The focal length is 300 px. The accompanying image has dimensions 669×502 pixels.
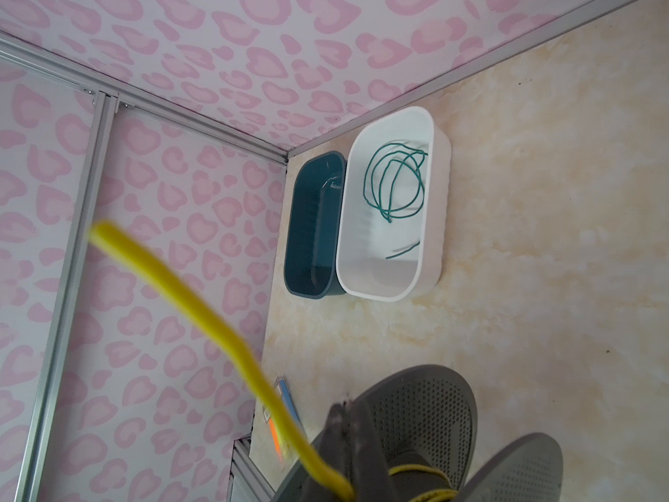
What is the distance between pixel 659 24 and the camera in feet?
0.86

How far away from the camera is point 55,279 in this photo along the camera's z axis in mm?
609

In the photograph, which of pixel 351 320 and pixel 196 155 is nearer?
pixel 351 320

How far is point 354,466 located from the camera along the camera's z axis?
0.07 m

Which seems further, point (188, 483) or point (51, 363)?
point (188, 483)

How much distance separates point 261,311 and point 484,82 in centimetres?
72.3

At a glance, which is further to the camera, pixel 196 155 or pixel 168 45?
pixel 196 155

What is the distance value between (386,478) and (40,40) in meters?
0.81

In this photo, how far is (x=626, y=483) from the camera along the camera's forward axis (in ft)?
0.80

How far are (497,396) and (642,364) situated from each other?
13.0 centimetres

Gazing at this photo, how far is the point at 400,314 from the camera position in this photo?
0.45m

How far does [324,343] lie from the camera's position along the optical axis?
22.89 inches

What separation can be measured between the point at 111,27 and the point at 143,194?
30.2cm

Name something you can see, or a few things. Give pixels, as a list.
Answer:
- yellow cable [196,310]

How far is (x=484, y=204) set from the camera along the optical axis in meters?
0.37

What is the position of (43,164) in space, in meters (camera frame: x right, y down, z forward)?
(-0.550, -0.155, 0.593)

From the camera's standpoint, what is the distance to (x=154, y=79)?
2.007 feet

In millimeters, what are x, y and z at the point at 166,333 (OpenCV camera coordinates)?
(-390, 179, 727)
